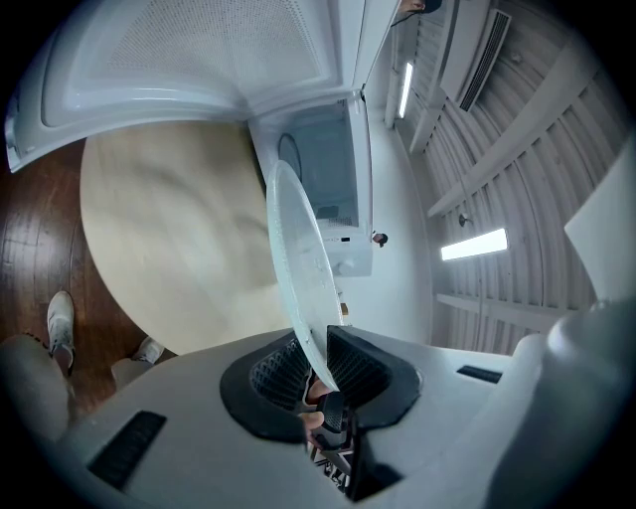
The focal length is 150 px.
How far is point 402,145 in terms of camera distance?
291.9 cm

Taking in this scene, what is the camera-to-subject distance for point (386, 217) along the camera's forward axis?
288.2cm

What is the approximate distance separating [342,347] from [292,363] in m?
0.034

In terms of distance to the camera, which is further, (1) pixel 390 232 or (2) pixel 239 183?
(1) pixel 390 232

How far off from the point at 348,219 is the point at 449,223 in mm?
3207

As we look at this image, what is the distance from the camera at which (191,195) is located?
16.3 centimetres

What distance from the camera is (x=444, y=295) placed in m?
2.244

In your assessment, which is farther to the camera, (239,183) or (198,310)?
(239,183)

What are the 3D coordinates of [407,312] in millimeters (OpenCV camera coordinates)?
(1764, 1155, 2609)

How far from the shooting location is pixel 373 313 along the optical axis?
108.16 inches

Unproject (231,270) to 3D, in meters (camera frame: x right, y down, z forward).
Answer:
(-0.153, 0.029, 0.241)

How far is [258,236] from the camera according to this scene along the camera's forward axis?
32.9 cm

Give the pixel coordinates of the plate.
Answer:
(297, 263)

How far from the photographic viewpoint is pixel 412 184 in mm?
2823

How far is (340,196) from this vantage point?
1.826 feet

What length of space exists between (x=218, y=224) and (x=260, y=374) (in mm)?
231

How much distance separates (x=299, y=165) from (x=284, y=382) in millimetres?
578

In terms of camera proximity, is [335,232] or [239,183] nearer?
[239,183]
